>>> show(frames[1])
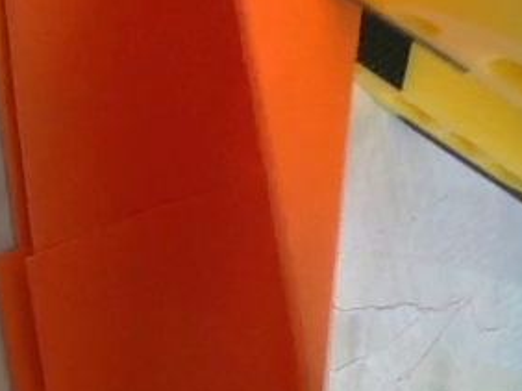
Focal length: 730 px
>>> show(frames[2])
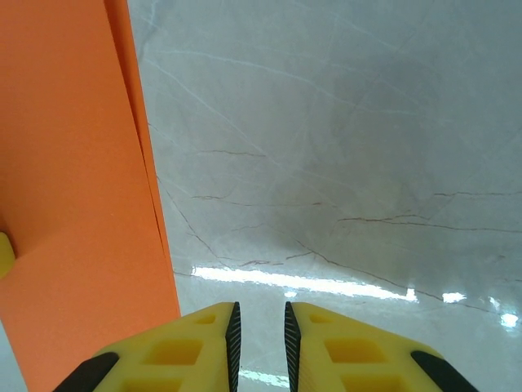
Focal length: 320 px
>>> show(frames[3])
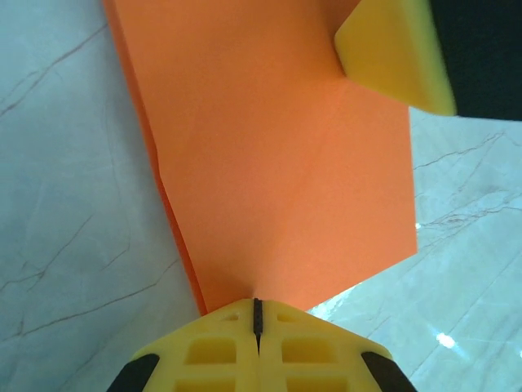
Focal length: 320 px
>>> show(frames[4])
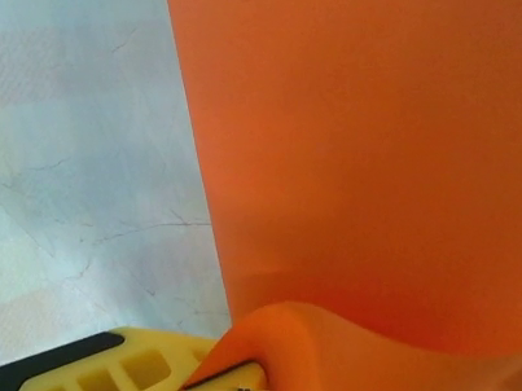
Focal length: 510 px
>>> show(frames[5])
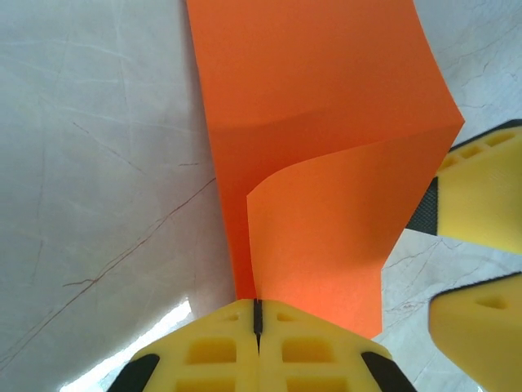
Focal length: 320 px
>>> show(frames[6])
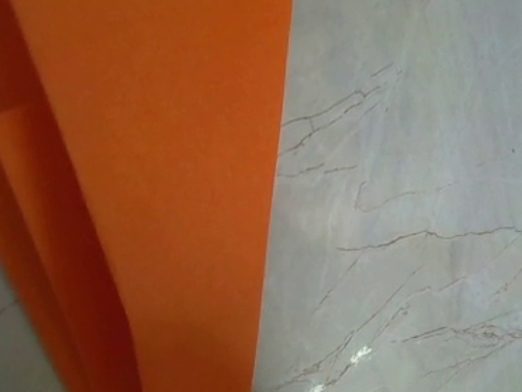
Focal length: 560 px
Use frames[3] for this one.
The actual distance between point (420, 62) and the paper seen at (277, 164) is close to 4.3 cm.
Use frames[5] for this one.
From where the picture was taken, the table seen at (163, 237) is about 10.2 cm away.
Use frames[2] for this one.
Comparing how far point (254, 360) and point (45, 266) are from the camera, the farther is point (45, 266).
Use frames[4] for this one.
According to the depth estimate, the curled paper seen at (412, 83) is 8.7 cm from the camera.
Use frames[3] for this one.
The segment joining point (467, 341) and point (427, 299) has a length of 4.6 cm.
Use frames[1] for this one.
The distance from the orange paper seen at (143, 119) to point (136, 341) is 2.9 cm.
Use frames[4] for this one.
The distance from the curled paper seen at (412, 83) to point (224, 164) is 5.3 cm.
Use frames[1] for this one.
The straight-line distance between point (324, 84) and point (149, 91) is 2.2 cm.
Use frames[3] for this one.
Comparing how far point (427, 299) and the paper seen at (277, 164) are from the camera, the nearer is the paper seen at (277, 164).
